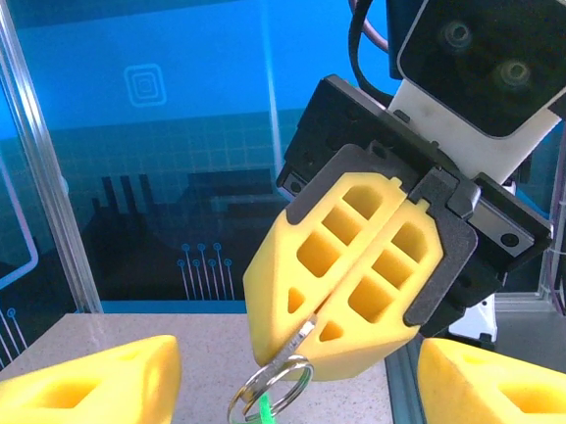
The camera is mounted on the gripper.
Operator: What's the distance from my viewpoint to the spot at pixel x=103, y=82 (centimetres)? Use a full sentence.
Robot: In this image, the depth of the spot at pixel x=103, y=82 is roughly 74.9 centimetres.
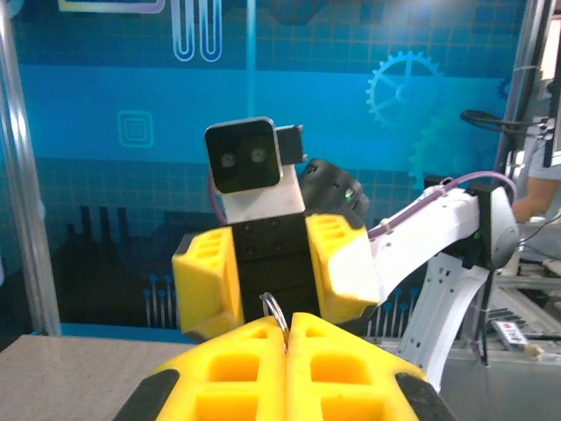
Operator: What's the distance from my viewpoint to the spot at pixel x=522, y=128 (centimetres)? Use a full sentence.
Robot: In this image, the depth of the spot at pixel x=522, y=128 is roughly 53.4 centimetres.
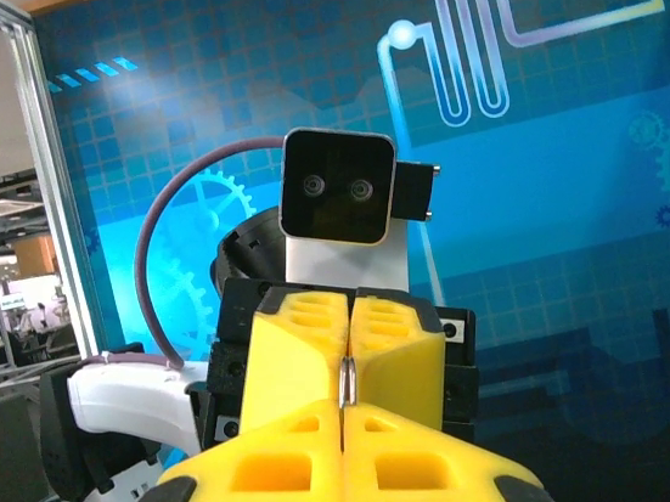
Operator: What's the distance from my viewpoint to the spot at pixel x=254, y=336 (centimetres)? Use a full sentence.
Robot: In this image, the depth of the spot at pixel x=254, y=336 is roughly 12.5 centimetres.
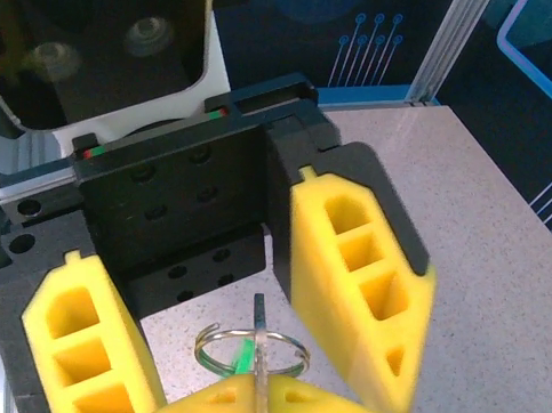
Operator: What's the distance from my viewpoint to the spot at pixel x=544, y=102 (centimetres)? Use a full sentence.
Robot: In this image, the depth of the spot at pixel x=544, y=102 is roughly 71.3 centimetres.
